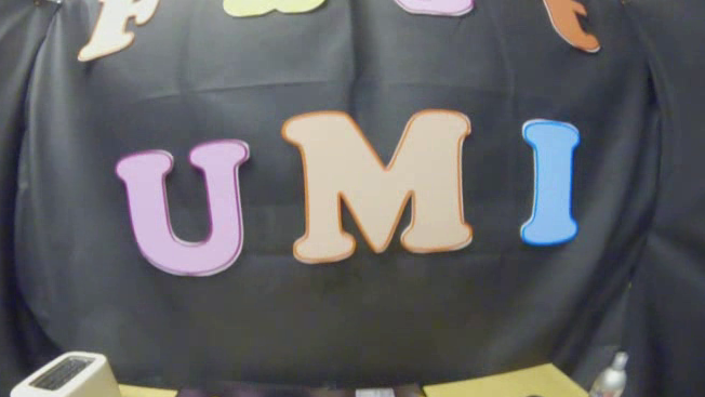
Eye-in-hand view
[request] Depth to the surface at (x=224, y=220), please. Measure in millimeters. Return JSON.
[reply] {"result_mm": 669}
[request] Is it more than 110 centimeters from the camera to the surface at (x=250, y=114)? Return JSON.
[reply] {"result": false}
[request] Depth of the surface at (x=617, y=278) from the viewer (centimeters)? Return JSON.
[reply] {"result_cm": 75}
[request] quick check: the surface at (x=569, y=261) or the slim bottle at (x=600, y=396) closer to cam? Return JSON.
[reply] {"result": "slim bottle at (x=600, y=396)"}
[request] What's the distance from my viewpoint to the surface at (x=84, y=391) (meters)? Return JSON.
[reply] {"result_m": 0.37}
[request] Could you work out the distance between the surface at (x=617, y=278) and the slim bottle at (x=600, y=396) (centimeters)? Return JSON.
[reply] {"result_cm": 47}
